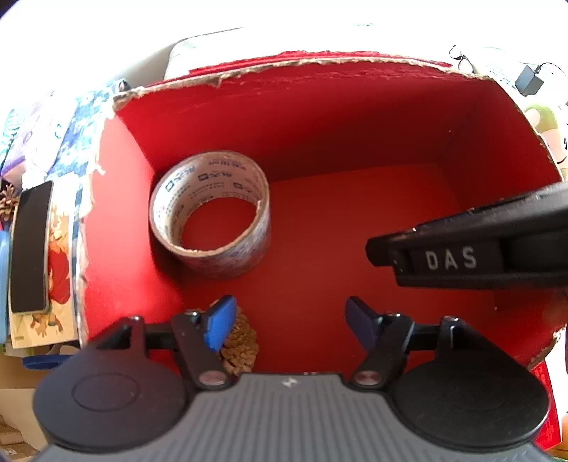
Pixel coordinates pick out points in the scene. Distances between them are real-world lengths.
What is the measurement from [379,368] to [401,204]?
8.10 inches

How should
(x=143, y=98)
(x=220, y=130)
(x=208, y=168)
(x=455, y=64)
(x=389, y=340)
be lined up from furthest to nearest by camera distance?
(x=455, y=64)
(x=208, y=168)
(x=220, y=130)
(x=143, y=98)
(x=389, y=340)

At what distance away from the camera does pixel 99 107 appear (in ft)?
0.977

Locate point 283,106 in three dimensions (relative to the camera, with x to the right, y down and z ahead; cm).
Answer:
(-0.6, -8.3, 15.6)

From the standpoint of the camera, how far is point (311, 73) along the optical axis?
0.134 m

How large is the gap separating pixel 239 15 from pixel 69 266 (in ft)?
1.596

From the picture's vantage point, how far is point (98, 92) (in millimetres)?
314

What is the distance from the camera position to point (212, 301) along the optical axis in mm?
198

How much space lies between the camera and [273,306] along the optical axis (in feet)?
0.661

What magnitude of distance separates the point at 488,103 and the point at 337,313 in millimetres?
228

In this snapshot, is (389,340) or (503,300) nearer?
(389,340)

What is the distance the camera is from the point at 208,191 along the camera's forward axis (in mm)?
215

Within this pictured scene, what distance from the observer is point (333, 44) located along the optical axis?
0.350 metres

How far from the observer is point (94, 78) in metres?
0.356

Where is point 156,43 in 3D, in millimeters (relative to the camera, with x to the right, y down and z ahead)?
(-261, -367, 353)

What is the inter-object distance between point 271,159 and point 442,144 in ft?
0.587

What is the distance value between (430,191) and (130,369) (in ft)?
0.926

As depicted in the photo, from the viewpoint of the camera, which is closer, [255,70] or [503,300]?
[255,70]

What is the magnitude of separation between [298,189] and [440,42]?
53.3cm

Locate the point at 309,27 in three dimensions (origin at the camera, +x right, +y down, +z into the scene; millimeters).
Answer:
(30, -376, 367)

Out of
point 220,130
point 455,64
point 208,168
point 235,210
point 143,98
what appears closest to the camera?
point 143,98

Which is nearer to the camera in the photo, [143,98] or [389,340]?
[389,340]

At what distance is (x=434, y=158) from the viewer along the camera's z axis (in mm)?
256
